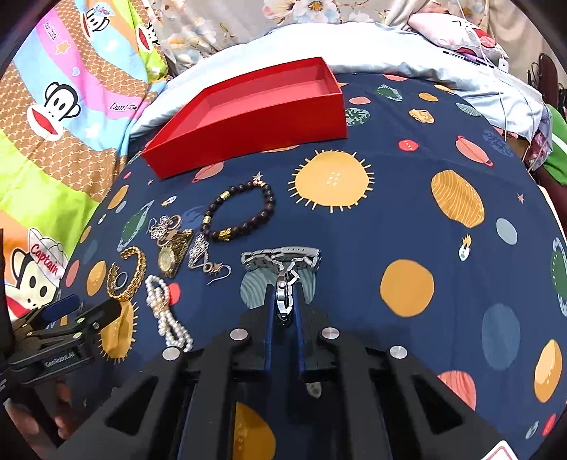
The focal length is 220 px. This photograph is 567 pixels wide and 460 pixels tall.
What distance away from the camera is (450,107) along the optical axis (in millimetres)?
206

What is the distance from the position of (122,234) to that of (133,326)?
0.132 m

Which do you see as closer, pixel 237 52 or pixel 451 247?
pixel 451 247

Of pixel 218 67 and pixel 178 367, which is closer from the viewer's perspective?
pixel 178 367

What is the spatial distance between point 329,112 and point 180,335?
214mm

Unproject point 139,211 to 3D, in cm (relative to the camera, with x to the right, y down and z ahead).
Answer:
(-18.2, -3.3, 23.0)

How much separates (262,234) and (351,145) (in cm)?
12.2

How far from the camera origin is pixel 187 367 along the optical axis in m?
0.061

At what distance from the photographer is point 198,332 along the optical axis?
13.0 cm

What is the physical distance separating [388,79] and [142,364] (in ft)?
1.626

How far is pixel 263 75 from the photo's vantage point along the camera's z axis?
0.324 meters

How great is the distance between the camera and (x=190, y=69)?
2.347 ft

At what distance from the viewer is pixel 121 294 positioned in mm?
163

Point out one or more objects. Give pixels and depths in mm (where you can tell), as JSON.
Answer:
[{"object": "navy sheet", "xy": [408, 219], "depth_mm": 135}, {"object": "silver metal watch band", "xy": [282, 260]}, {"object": "pale blue quilt", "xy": [389, 46]}]

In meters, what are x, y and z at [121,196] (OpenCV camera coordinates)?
(-0.265, -0.067, 0.280)

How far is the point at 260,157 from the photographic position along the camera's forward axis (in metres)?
0.213

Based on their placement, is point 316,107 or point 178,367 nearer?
point 178,367

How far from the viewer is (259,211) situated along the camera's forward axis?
174 millimetres
